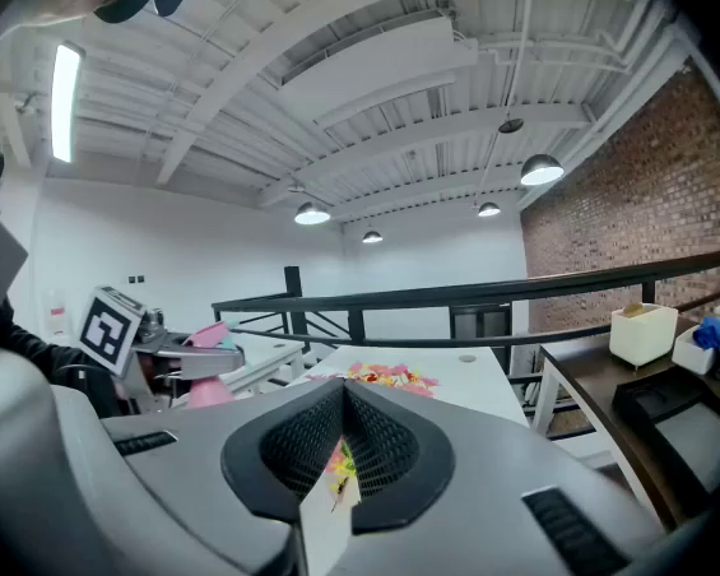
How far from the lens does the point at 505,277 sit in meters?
4.228

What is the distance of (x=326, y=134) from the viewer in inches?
82.68

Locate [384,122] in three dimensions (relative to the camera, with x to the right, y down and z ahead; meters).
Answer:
(0.350, -2.154, 2.036)

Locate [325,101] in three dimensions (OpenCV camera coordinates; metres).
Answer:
(-0.307, -1.815, 1.387)

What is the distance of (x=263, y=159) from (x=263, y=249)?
1512 mm

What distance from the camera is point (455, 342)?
0.772m

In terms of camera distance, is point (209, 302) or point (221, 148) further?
point (209, 302)

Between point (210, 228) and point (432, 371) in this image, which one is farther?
point (210, 228)

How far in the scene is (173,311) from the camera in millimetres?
1882

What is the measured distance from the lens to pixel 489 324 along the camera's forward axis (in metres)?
4.327

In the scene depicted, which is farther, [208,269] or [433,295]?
[208,269]

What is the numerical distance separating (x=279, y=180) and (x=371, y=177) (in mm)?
1725

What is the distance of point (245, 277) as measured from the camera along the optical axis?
9.338ft

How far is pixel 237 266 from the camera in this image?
107.97 inches

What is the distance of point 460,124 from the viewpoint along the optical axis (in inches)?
72.22

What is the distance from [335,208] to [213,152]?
2998 millimetres

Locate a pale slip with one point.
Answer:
(320, 530)

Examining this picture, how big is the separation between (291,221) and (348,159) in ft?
6.194
